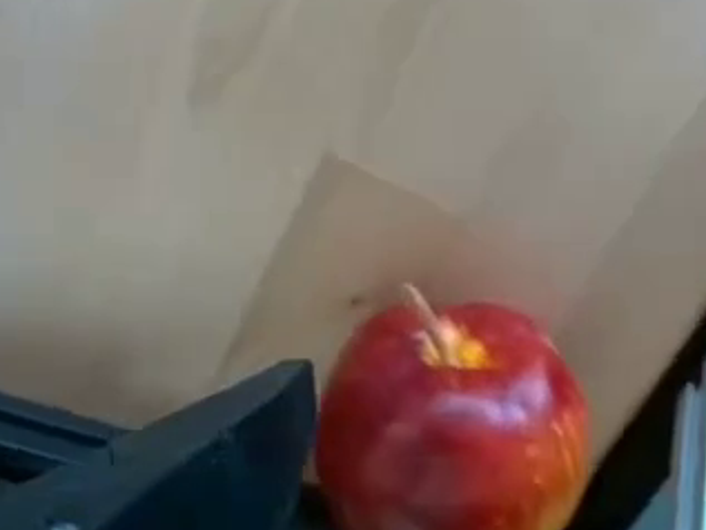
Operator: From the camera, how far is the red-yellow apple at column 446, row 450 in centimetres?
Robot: 18.3 cm.
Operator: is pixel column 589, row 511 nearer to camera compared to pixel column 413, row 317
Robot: Nope.
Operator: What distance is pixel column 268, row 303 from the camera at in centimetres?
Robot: 24.0 cm.
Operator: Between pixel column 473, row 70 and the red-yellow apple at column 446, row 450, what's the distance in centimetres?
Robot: 10.7 cm.
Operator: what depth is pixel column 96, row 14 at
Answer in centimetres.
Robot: 20.0 cm.
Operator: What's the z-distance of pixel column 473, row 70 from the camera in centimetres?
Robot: 20.5 cm.
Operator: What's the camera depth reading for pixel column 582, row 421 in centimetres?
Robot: 19.6 cm.
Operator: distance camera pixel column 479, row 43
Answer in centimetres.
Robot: 20.2 cm.
